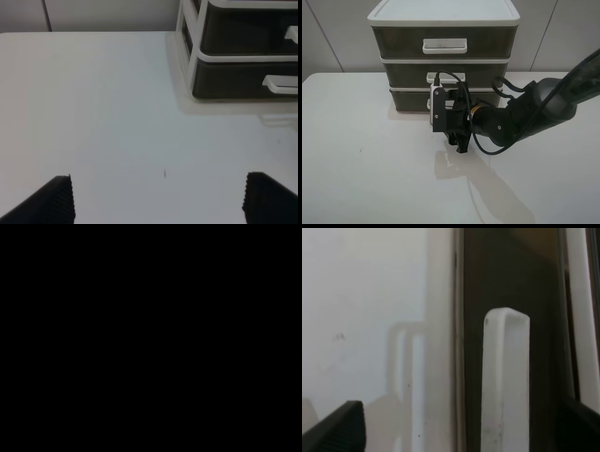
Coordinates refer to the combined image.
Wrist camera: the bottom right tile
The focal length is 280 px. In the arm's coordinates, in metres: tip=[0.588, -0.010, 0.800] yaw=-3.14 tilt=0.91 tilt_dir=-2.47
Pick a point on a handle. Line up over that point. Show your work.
Handle: pixel (505, 382)
Going straight down, the gripper lands at: (373, 401)
Gap right in the picture ≈ 0.040 m
Gap up in the picture ≈ 0.011 m
Picture right, in the arm's axes = (cos(yaw), sin(yaw)) = (cos(-3.14), sin(-3.14)) = (-1.000, -0.002)
Picture up, in the arm's axes = (-sin(yaw), cos(yaw)) = (0.002, -1.000)
Move = gap right * picture right + gap up * picture up = 0.040 * (-1.000, -0.002) + 0.011 * (0.002, -1.000) = (-0.040, -0.011) m
Goal = tip + move = (0.588, -0.010) + (-0.040, -0.011) = (0.548, -0.021) m
Distance to move = sqrt((-0.040)^2 + (-0.011)^2) = 0.041 m
Lined up before moving (within 0.02 m)? 0.041 >= 0.02, so no
